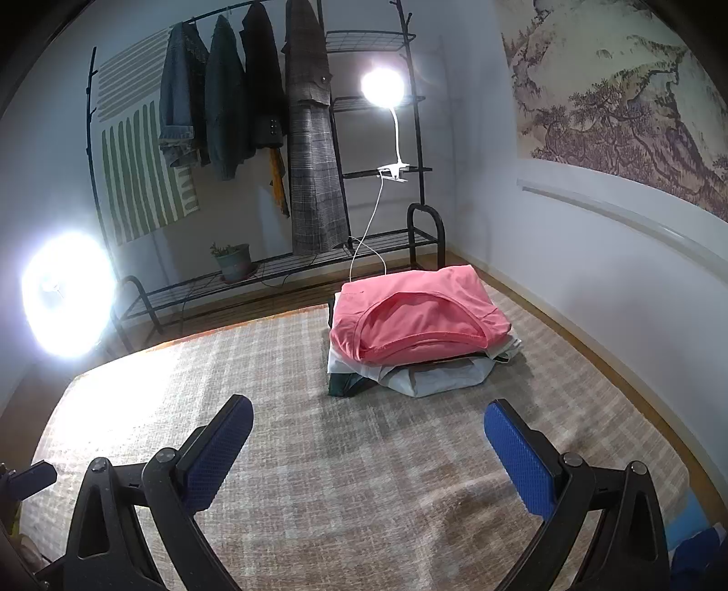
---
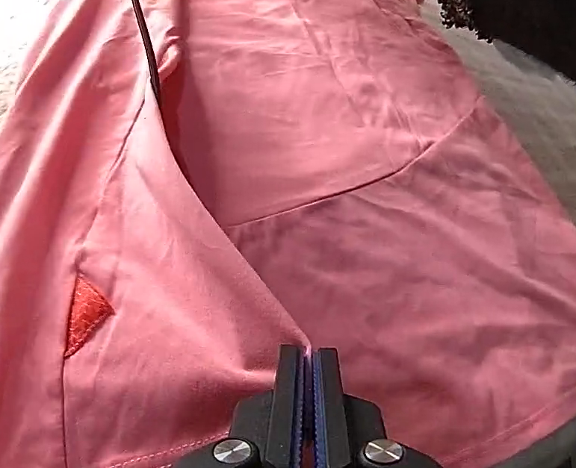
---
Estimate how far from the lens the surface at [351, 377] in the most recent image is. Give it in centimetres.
About 16 cm from the camera.
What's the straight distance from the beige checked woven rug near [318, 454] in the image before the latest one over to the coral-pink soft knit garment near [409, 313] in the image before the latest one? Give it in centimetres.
Roughly 22 cm in a straight line.
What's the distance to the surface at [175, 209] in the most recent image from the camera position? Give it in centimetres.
17 cm.
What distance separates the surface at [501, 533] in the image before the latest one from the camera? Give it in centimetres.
Its depth is about 18 cm.
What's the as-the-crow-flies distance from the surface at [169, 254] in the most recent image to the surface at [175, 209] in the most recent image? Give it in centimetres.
It comes to 2 cm.
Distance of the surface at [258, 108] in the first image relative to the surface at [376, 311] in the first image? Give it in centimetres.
Somewhere around 74 cm.
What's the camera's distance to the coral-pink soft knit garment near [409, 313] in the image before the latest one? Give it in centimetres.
Roughly 39 cm.
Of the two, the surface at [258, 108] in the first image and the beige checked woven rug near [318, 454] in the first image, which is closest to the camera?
the beige checked woven rug near [318, 454] in the first image
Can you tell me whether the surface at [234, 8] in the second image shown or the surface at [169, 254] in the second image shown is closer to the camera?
The surface at [169, 254] in the second image shown is the nearer one.
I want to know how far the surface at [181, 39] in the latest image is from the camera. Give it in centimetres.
Roughly 27 cm from the viewpoint.
